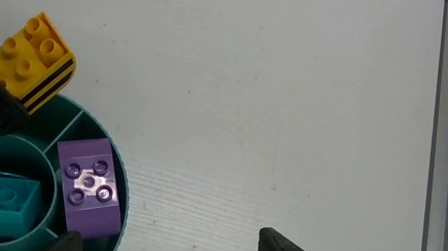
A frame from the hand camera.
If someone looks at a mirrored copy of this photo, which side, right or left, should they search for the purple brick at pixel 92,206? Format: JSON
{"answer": "right"}
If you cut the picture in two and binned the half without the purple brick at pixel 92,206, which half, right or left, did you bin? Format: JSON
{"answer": "right"}
